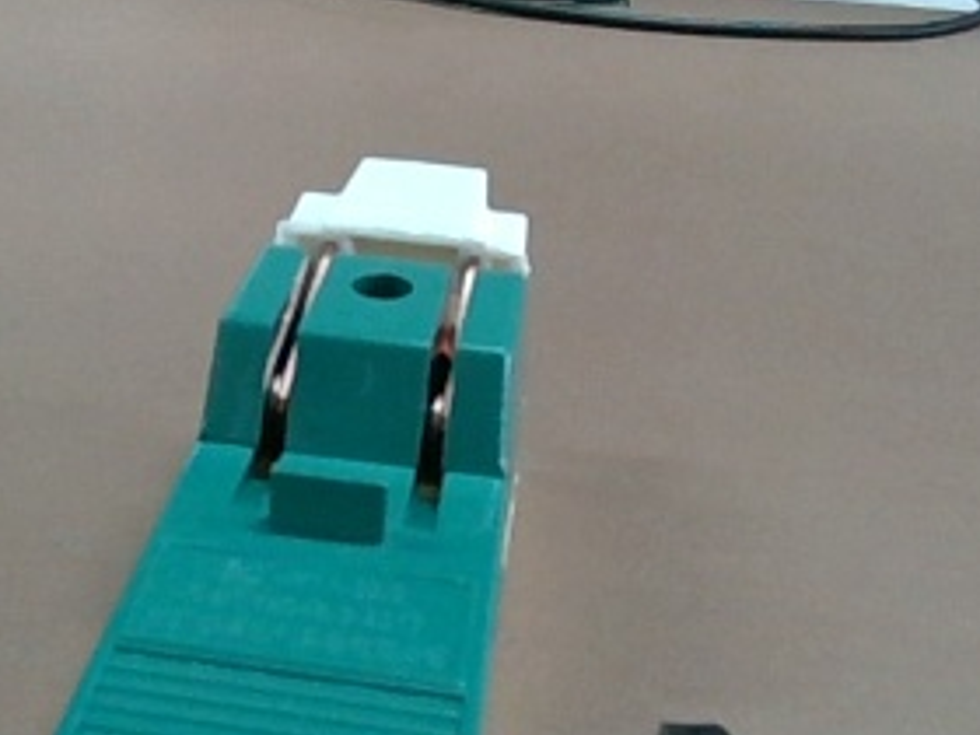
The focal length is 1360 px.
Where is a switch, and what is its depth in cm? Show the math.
Location: (292, 638)
Edge pixels: (122, 594), (491, 638)
Size in the image = sqrt((491 - 122)^2 + (638 - 594)^2) = 372 px
True size ≈ 4.3 cm
Depth = focal length * true size / size in the image = 1360 * 4.3 / 372 = 15.7 cm
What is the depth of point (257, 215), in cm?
34.3
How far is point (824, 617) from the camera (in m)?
0.207
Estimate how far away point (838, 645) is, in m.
0.201
